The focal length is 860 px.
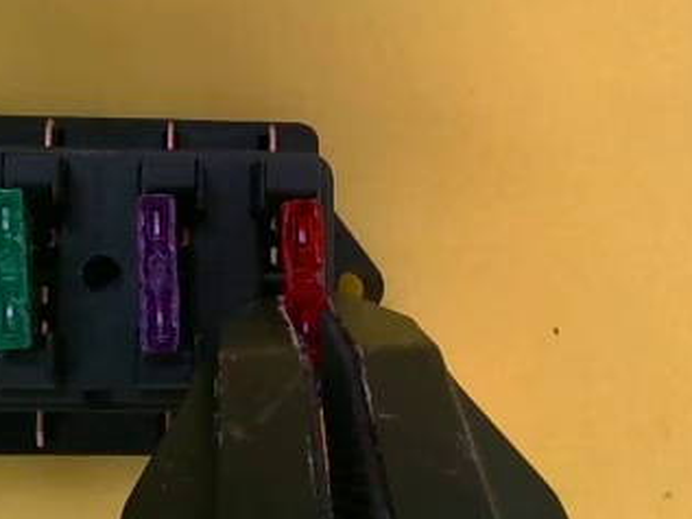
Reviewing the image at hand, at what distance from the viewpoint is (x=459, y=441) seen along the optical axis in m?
0.070

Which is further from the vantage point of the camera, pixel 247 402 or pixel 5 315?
pixel 5 315

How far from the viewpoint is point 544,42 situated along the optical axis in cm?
15.4

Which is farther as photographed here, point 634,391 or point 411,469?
point 634,391

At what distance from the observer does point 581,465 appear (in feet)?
0.473

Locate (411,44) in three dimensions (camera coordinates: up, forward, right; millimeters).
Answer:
(37, 149, 11)

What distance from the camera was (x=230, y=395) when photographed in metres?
0.072

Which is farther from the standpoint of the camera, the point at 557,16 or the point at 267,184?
the point at 557,16

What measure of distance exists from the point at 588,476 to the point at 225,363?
0.290 ft

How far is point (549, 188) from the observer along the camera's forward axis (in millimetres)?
150

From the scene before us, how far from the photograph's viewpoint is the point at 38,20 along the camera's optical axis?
13.8 cm

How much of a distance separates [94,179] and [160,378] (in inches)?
1.23

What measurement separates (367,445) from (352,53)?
0.092 m

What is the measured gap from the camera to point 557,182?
150 mm

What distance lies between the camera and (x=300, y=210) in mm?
118

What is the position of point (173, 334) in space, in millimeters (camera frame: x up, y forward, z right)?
(-11, 118, -24)

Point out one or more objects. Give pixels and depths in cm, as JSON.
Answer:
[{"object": "red fuse", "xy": [300, 243], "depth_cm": 11.5}, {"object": "fuse box", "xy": [103, 288], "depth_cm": 12.1}]

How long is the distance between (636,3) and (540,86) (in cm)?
2.4
